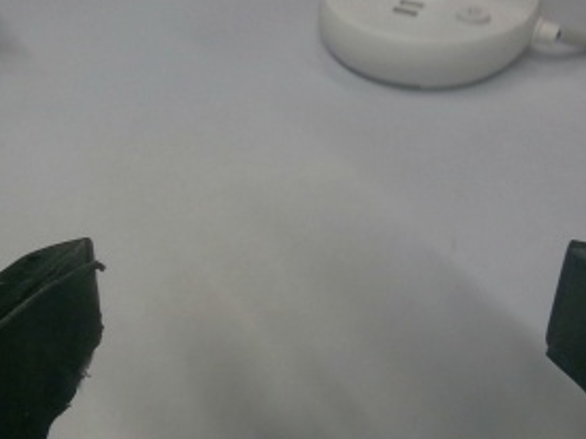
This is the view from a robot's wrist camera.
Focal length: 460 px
[request] Of the surface at x=285, y=283 and the surface at x=119, y=7, which sits deeper in the scene?
[reply] The surface at x=119, y=7.
[request] Of the surface at x=438, y=378 and the surface at x=440, y=85, which sits deeper in the scene?
[reply] The surface at x=440, y=85.
[request] Of the surface at x=525, y=215 and the surface at x=311, y=41, which sits deeper in the scene?
[reply] The surface at x=311, y=41.
[request] What's the depth to the surface at x=521, y=302? A rough figure will do.
[reply] 17 cm.
[request] Length of the straight line joining the surface at x=119, y=7 and the surface at x=438, y=378? A rough figure will do.
[reply] 31 cm.
[request] In three-dimensional space, how far apart are the surface at x=521, y=302 and the surface at x=285, y=283? A rough figure will do.
[reply] 9 cm.
[request] Based on this photo, what's the distance between the surface at x=311, y=41 and the surface at x=525, y=215? A rough figure will do.
[reply] 16 cm.
